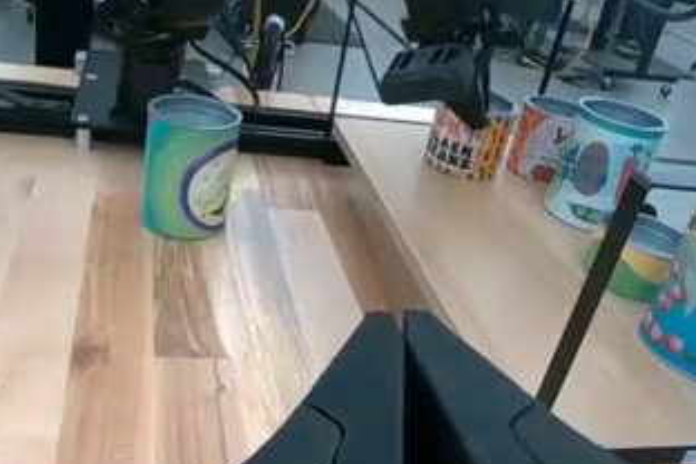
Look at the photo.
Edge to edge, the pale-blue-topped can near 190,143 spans 6.1 centimeters.
